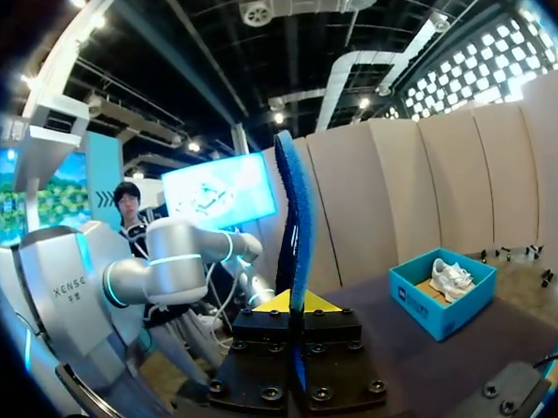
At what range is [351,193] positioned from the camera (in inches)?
73.43

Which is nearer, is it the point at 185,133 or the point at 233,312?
the point at 233,312

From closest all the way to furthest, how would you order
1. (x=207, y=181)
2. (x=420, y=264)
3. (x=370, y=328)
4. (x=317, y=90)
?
1. (x=370, y=328)
2. (x=420, y=264)
3. (x=207, y=181)
4. (x=317, y=90)

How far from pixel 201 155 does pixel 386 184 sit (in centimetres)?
572.1

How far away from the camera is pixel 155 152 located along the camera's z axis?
16.164 ft

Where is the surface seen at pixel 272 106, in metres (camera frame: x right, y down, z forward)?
(-0.229, -2.941, 5.154)

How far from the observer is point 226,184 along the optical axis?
6.026 feet

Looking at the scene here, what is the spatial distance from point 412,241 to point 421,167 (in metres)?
0.850

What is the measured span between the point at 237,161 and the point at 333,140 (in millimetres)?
973

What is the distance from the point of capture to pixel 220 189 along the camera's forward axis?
181.7 centimetres

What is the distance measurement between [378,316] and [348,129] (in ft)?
5.657

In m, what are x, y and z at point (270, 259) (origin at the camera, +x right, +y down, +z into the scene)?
(-0.104, 0.560, 2.143)

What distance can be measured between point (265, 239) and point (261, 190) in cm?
53.1

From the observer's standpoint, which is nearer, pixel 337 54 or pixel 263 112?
pixel 337 54

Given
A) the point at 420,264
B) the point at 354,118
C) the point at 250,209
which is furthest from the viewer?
the point at 354,118

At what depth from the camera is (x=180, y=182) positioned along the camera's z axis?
167.8 centimetres

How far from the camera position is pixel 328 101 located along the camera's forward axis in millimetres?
4972

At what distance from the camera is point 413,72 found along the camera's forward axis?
358.0 centimetres

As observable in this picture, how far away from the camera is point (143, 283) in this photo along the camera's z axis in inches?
12.99

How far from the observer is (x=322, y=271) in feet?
6.762

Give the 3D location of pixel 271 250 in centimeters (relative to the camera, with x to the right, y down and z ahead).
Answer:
(-9.0, 44.8, 212.2)

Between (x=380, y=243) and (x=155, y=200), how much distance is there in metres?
3.126

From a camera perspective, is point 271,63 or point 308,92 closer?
point 271,63
